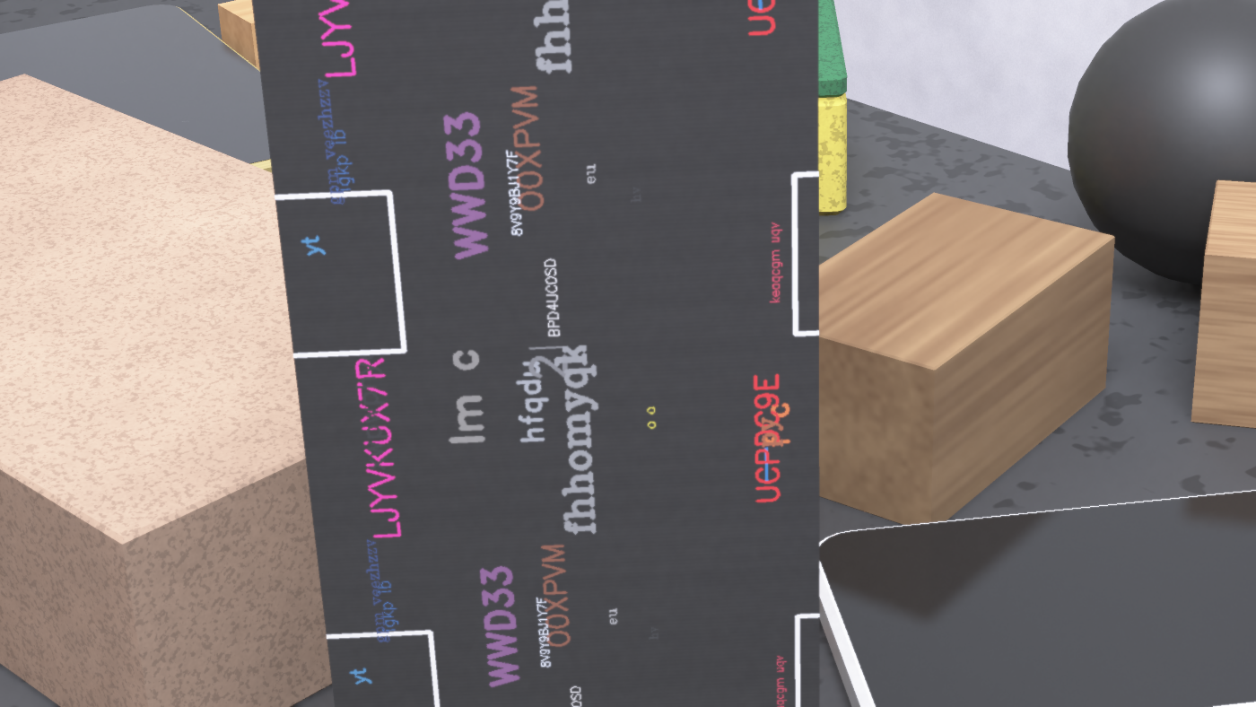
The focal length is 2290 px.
measured depth of pixel (458, 331): 28.6 centimetres
pixel (216, 545) vs pixel (92, 109) nearer: pixel (216, 545)
camera distance difference pixel (897, 134) vs the block at (954, 352): 20.6 centimetres
farther target (pixel (23, 536), pixel (334, 428)): pixel (23, 536)
